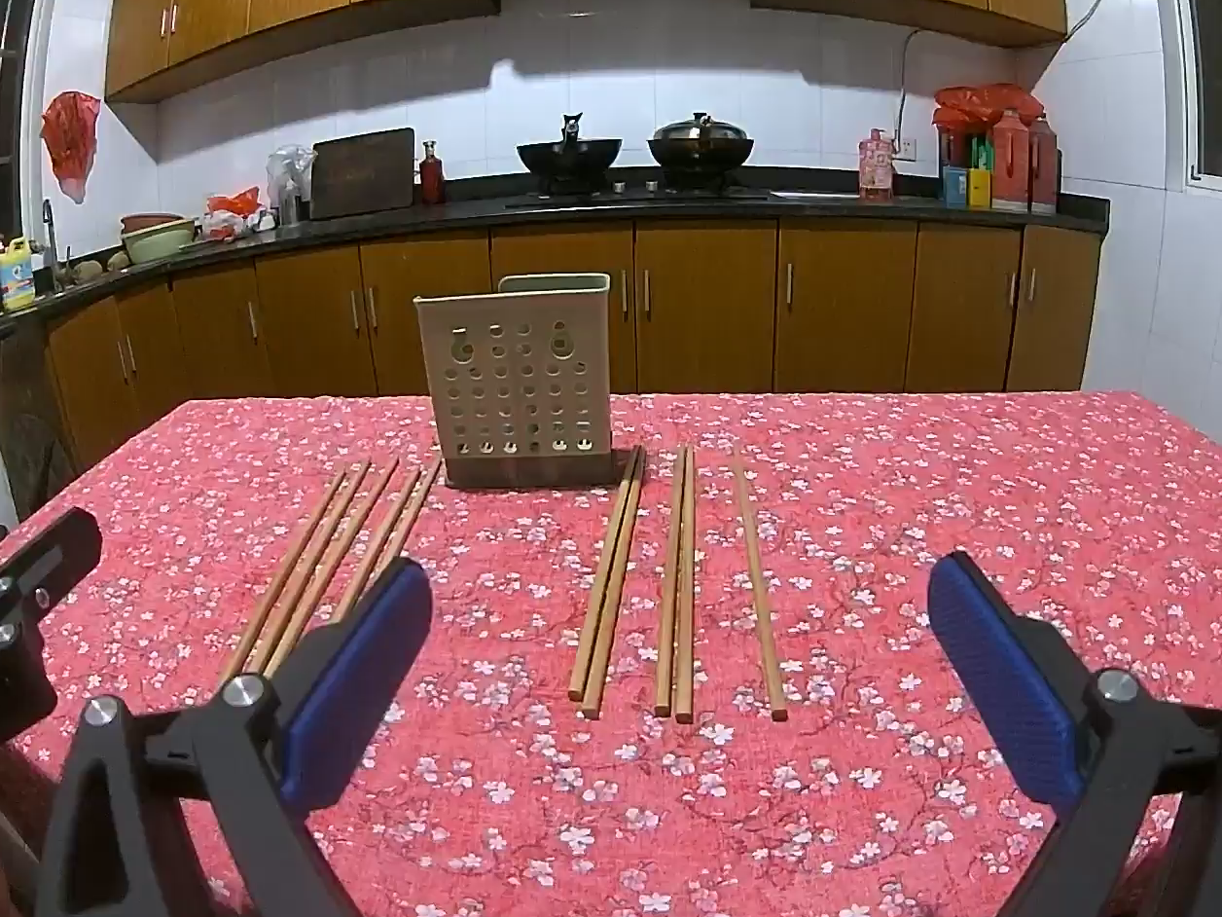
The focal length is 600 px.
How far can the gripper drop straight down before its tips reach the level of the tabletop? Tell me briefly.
The tool tip's height over the tabletop is 13.9 centimeters.
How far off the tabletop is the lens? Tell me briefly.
The camera is 22.0 centimeters above the tabletop.
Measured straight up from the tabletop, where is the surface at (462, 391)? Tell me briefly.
Measured up from the tabletop, the surface at (462, 391) is at 7.5 centimeters.
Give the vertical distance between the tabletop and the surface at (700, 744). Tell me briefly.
The surface at (700, 744) is 0.0 centimeters above the tabletop.
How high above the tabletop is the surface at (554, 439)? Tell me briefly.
Relative to the tabletop, the height of the surface at (554, 439) is 3.5 centimeters.
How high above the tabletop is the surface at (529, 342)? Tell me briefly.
Measured up from the tabletop, the surface at (529, 342) is at 10.9 centimeters.
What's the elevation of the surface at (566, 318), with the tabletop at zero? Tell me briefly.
The surface at (566, 318) is 12.5 centimeters above the tabletop.
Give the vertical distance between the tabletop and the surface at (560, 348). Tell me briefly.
Measured up from the tabletop, the surface at (560, 348) is at 10.3 centimeters.
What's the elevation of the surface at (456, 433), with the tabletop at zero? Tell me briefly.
Measured up from the tabletop, the surface at (456, 433) is at 4.1 centimeters.
